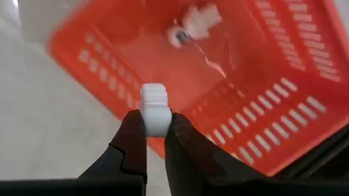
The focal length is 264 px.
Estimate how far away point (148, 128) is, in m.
0.09
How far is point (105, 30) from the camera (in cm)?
16.7
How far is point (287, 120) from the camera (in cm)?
17.9
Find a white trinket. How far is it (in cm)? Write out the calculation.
Location: (196, 23)
Opposite edges: (176, 45), (215, 4)
Size in the image = √((215 − 176)² + (45 − 4)²) = 57 px
Actual size ≈ 3.5 cm
Depth = focal length × actual size ÷ size in the image = 264 × 3.5 ÷ 57 = 16.2 cm
